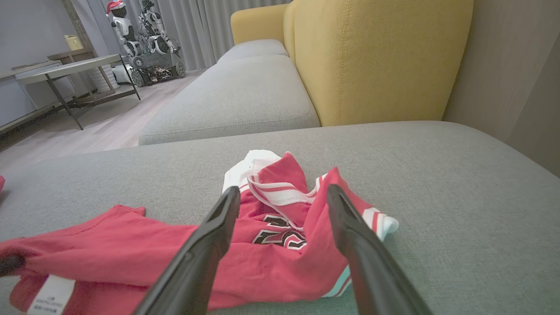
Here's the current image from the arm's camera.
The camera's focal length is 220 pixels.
Any table in view?

Yes.

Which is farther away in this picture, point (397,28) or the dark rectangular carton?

Can't see any dark rectangular carton.

camera to point (240,272) distance pls

174 millimetres.

How much distance separates the camera from point (479,112)?

471 millimetres.

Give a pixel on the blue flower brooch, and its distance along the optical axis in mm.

Can't see any blue flower brooch.

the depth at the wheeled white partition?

Not found.

